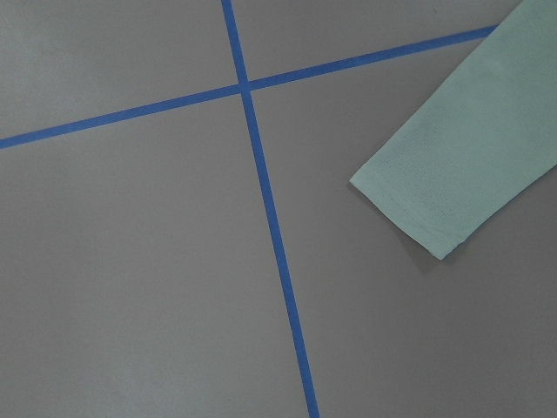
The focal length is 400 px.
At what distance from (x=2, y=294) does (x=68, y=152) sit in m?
0.167

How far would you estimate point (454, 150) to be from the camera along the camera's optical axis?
39.8 cm

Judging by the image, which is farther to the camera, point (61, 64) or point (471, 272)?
point (61, 64)

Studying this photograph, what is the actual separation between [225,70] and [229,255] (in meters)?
0.188

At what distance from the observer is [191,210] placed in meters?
0.409

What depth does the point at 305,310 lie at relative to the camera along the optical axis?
0.406 metres

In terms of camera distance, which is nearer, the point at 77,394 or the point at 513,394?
the point at 513,394

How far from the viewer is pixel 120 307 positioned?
1.369 feet

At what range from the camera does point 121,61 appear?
416 millimetres

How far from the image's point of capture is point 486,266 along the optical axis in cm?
39.3

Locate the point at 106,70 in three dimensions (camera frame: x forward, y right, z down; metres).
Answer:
(0.416, -0.177, -0.145)

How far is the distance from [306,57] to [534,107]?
22.8 cm

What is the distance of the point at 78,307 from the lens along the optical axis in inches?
16.56

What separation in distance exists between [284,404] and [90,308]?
0.221 metres

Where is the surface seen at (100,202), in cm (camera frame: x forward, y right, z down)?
(41.3, -18.2, -0.9)

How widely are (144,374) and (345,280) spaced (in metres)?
0.225

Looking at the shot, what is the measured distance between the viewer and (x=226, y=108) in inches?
16.13

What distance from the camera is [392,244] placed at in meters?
0.399

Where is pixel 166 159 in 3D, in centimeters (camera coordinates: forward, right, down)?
(41.2, -11.4, -5.3)

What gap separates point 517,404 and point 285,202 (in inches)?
11.79
